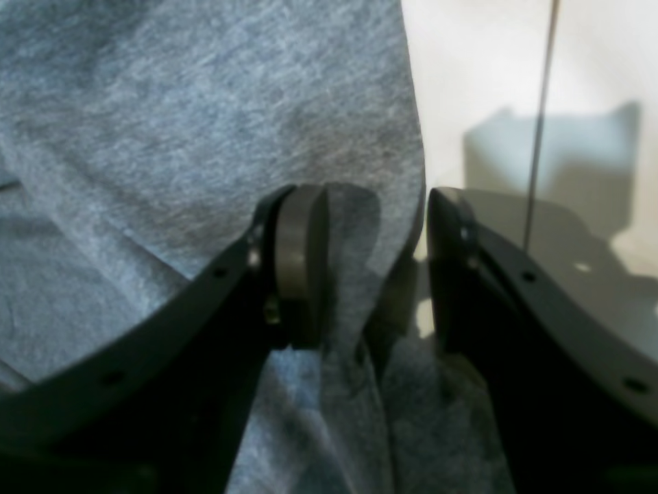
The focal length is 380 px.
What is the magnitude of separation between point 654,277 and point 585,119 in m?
0.042

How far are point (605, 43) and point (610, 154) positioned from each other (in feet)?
0.076

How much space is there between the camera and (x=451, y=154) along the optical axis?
0.095 m

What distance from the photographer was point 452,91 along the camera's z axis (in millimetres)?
90

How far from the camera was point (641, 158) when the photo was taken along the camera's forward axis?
0.246 ft

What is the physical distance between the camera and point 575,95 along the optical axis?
0.253ft

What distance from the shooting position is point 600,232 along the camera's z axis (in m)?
0.084

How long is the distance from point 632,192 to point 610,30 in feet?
0.115

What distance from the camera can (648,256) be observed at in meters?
0.080

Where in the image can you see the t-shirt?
(173, 136)

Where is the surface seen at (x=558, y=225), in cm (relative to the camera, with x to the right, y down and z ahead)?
(5.8, -0.5, 8.8)

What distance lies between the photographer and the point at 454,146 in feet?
0.307

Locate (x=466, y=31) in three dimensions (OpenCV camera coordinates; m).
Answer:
(0.032, -0.050, 0.084)

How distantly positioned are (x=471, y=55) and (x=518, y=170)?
29mm

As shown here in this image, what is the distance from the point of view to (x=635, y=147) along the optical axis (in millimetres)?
75
